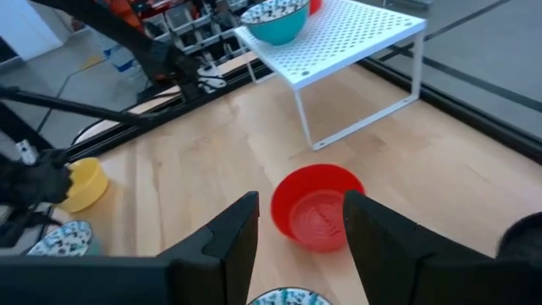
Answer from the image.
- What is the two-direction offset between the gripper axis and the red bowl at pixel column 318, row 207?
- Move 2.0 inches right and 5.8 inches down.
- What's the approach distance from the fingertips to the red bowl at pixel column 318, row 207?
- That'd be 9.3 inches.
